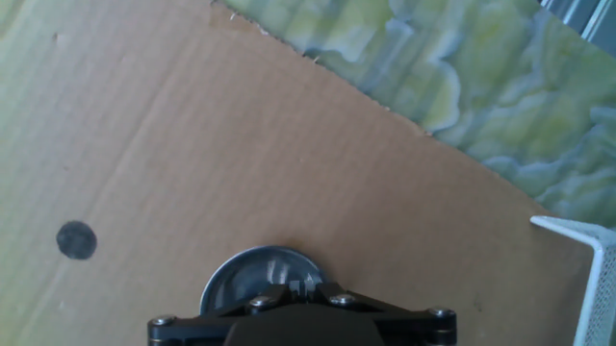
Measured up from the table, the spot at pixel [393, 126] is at 0.0 centimeters.
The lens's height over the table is 25.0 centimeters.
